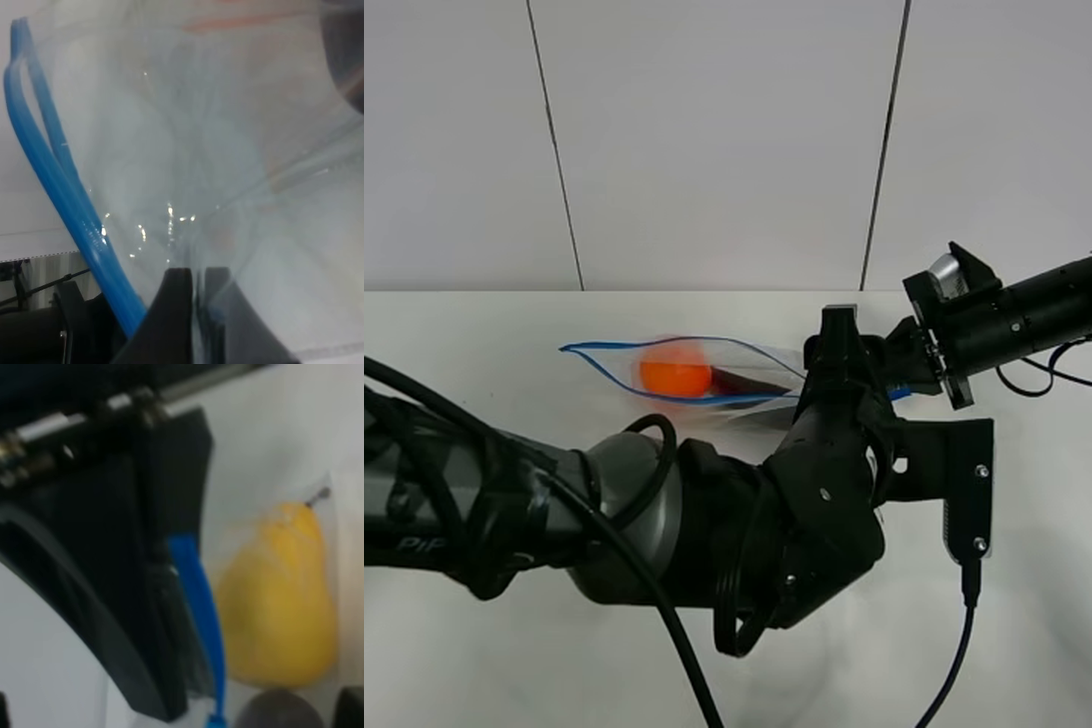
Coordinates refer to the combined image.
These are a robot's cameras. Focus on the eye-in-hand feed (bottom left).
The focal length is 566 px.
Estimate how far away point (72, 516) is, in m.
0.113
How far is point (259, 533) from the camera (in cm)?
25.3
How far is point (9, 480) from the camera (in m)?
0.113
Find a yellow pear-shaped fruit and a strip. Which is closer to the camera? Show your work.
Yellow pear-shaped fruit: at (278, 607), depth ≈ 24.1 cm
Strip: at (201, 624), depth ≈ 12.9 cm
Comparison: 12.9 < 24.1
Answer: strip
